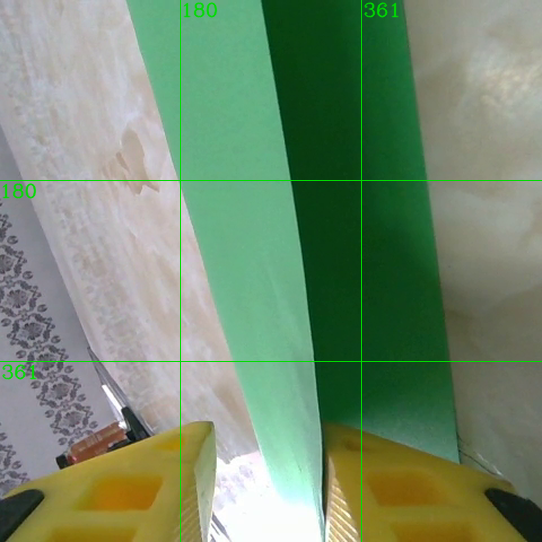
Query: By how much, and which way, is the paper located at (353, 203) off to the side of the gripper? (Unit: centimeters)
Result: right: 1.6 centimetres
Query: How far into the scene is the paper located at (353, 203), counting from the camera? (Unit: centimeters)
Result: about 8.1 centimetres
